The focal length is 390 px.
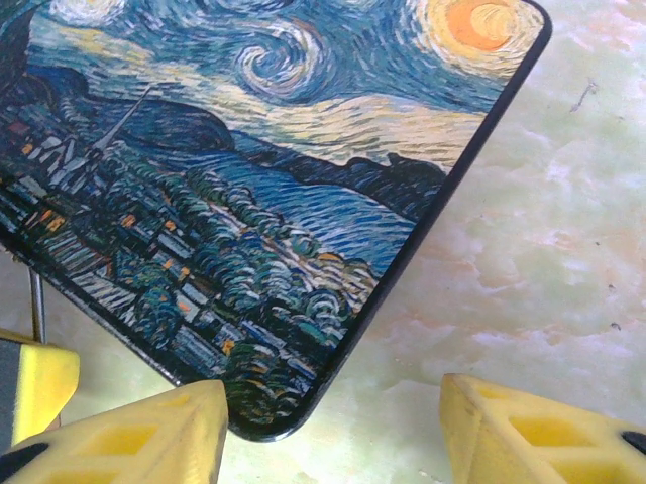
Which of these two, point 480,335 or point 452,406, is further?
point 480,335

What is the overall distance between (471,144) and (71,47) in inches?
5.88

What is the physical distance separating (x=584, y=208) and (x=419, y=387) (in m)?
0.130

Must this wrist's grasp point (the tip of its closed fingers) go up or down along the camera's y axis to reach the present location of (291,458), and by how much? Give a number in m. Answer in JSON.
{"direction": "down", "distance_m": 0.059}

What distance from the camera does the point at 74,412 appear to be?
0.601 feet

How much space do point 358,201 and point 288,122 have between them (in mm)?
37

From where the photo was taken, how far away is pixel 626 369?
179 mm

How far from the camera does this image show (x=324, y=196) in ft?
0.394

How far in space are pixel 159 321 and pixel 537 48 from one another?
0.497 feet

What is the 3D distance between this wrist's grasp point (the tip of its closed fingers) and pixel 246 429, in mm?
25

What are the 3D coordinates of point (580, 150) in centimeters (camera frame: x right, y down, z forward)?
(14.3, -5.2, 21.8)

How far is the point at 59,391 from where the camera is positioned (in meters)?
0.142

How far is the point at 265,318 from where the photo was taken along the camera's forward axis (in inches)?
4.24

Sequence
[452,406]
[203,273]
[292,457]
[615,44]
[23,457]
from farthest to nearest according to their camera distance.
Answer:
[615,44], [292,457], [203,273], [452,406], [23,457]

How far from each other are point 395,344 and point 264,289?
9.9cm

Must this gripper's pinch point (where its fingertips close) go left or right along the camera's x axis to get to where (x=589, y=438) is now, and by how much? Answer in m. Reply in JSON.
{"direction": "right", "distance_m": 0.041}

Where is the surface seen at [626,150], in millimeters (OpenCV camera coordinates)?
(168, -51, 217)

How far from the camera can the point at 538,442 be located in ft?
0.238

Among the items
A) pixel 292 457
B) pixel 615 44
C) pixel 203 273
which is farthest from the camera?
pixel 615 44

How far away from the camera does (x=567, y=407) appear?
0.235 ft

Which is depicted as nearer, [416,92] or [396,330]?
[416,92]

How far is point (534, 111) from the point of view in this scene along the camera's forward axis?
0.228m

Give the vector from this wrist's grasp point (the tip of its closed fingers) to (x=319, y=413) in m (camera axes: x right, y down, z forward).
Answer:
(-0.005, 0.042, 0.086)

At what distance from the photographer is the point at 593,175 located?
0.697ft

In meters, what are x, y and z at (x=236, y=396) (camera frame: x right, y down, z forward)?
(-0.023, 0.040, 0.102)

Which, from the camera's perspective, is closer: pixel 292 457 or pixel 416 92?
pixel 416 92

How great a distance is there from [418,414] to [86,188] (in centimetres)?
16.1
